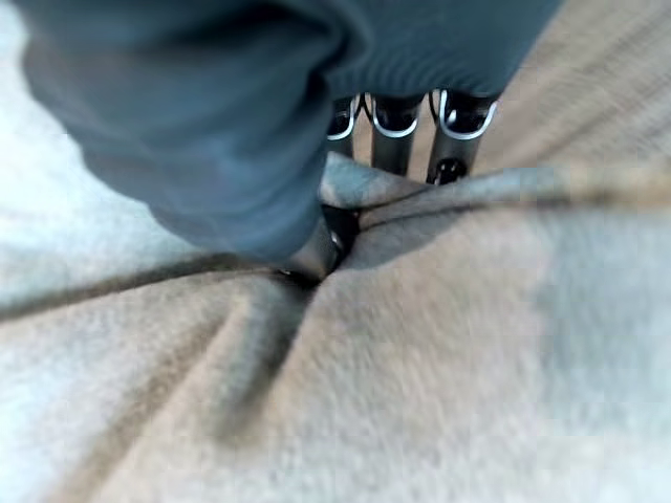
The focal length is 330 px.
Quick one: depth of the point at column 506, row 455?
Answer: 0.083 meters
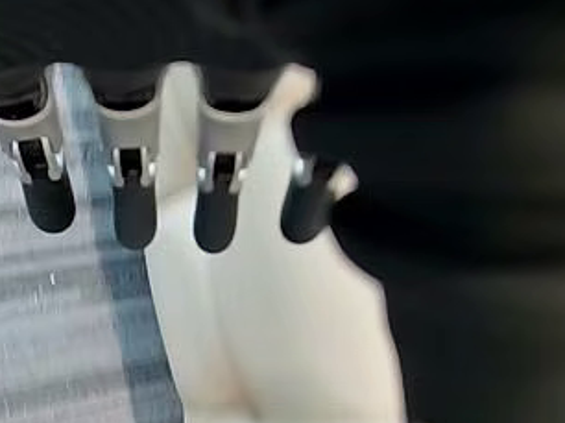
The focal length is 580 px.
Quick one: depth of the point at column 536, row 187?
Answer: 0.053 meters
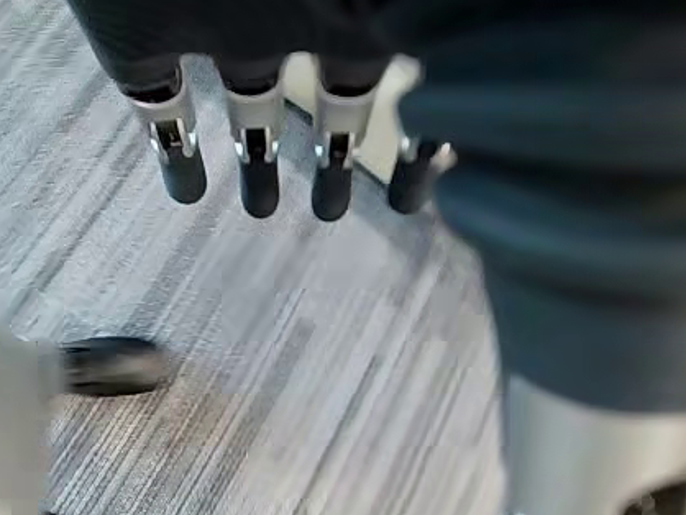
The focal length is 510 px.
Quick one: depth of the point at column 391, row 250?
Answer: 0.738 meters
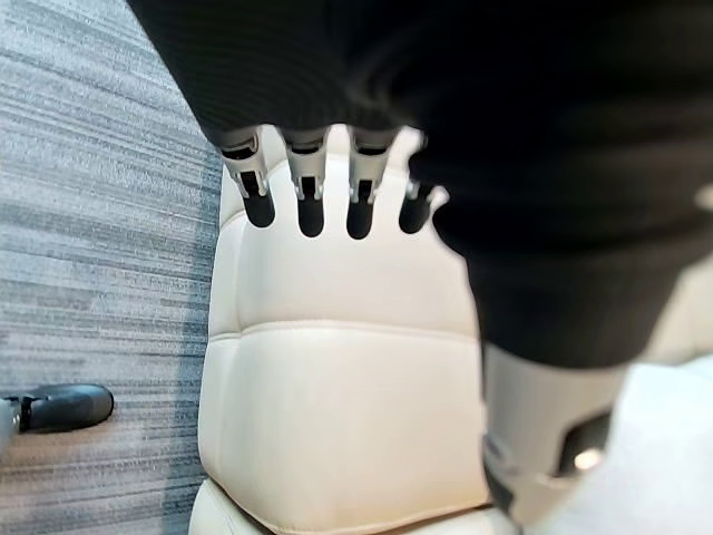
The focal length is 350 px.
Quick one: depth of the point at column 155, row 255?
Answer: 0.623 meters
